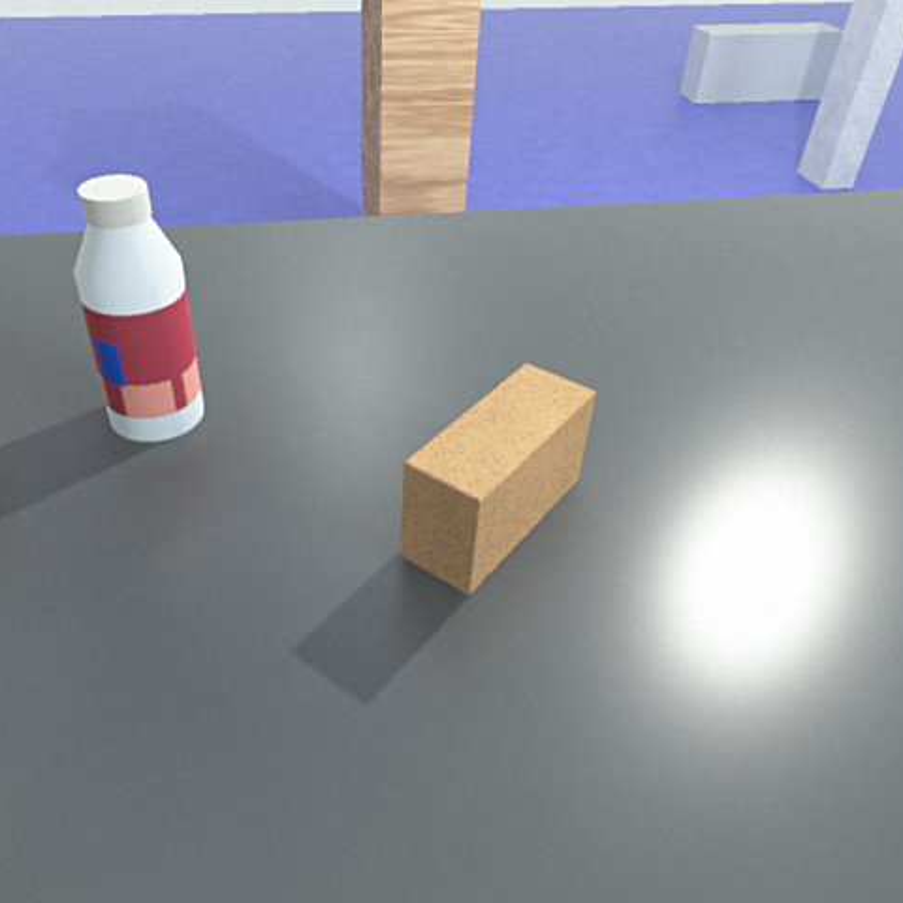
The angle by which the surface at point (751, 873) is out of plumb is 90°.
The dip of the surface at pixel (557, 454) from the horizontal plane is 90°.
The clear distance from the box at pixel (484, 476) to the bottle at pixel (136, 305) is 14.5 cm.
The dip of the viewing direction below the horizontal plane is 39°.
